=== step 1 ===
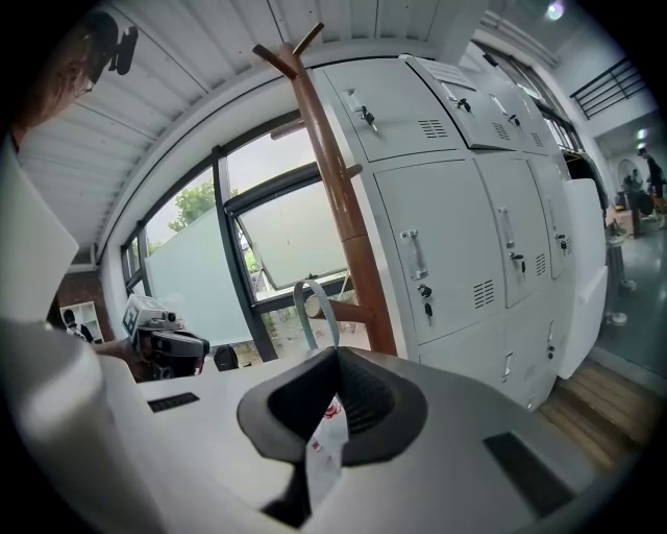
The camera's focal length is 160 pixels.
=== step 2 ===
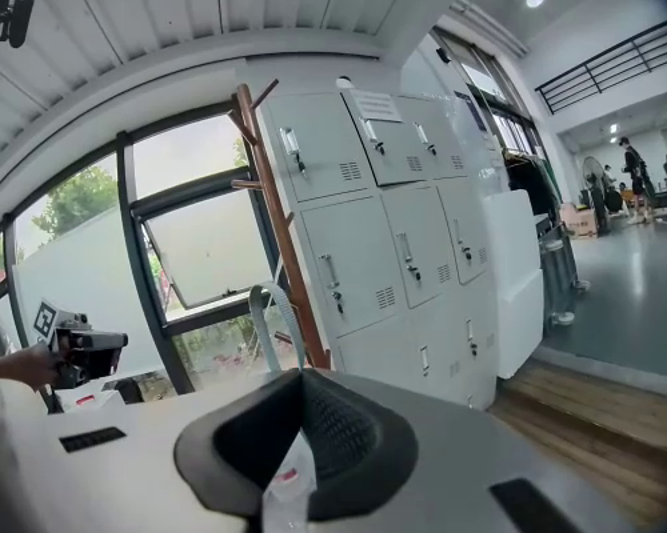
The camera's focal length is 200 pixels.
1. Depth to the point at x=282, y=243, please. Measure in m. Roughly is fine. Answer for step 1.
1.28 m
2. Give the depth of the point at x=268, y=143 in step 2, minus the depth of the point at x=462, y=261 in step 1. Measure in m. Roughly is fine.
0.28 m
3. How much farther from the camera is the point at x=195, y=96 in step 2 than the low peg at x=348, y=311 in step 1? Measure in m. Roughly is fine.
0.88 m
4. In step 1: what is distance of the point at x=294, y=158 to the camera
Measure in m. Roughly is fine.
1.16 m
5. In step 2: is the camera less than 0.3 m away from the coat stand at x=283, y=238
no
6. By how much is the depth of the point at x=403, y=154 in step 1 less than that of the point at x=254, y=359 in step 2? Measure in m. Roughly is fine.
1.08 m
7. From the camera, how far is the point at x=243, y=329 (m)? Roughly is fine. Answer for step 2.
1.35 m
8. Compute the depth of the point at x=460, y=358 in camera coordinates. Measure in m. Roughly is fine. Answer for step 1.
0.33 m
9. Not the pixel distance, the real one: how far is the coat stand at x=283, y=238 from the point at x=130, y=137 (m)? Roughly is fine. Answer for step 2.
1.87 m
